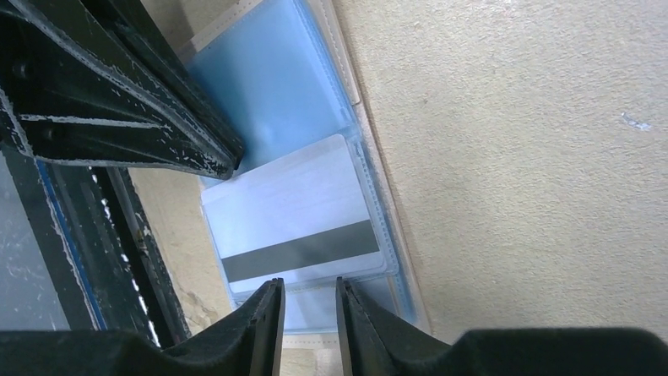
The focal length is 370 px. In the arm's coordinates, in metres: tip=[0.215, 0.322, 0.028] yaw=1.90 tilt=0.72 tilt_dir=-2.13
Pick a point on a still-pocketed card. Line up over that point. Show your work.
Still-pocketed card: at (290, 211)
Going straight down, the gripper lands at: (325, 262)
Error right in the image ≈ -0.019 m
Error up in the image ≈ 0.019 m
Image right, in the arm's axes = (cos(yaw), sin(yaw)) = (cos(1.90), sin(1.90)) = (-0.323, 0.946)
Image up, in the arm's axes = (-sin(yaw), cos(yaw)) = (-0.946, -0.323)
Move = error right · image right + error up · image up = -0.019 · (-0.323, 0.946) + 0.019 · (-0.946, -0.323) = (-0.012, -0.024) m
Target = tip + move = (0.215, 0.322) + (-0.012, -0.024) = (0.203, 0.298) m
Length of the move = √((-0.012)² + (-0.024)²) = 0.027 m
Already lined up (within 0.02 m)? 0.027 ≥ 0.02, so no
